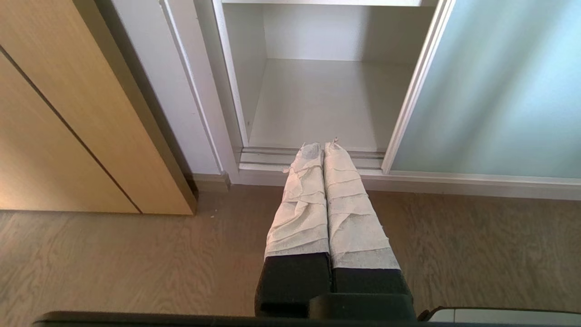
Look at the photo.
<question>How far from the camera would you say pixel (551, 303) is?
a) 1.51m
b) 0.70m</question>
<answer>b</answer>
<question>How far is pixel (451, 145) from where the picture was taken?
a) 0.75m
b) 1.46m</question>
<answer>a</answer>
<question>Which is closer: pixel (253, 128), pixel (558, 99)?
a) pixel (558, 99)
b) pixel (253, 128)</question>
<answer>a</answer>
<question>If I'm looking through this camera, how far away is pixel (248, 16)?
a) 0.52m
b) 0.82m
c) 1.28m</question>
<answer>b</answer>
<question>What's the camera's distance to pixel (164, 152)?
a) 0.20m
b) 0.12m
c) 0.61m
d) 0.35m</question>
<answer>c</answer>
